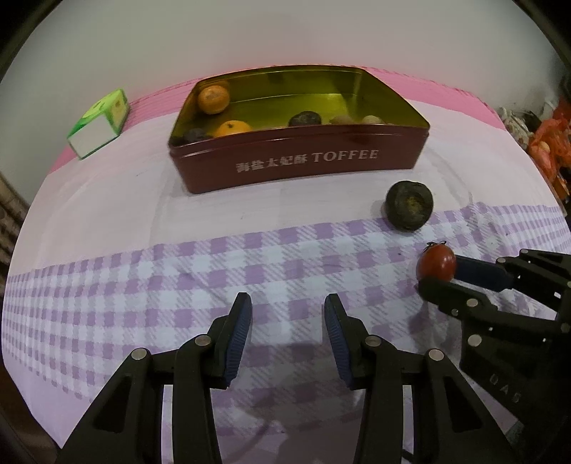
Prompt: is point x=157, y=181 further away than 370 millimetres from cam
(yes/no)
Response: No.

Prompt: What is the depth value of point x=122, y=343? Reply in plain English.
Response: The camera is 117 millimetres from point x=122, y=343.

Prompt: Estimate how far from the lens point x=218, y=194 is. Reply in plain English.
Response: The depth is 180 millimetres.

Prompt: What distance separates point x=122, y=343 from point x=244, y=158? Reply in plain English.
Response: Around 172 millimetres, point to point.

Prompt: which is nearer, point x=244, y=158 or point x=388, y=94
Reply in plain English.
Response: Point x=244, y=158, by the look of it.

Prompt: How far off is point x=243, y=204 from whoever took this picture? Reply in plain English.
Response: Estimated at 173 millimetres.

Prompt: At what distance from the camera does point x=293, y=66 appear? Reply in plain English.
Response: About 230 millimetres from the camera.

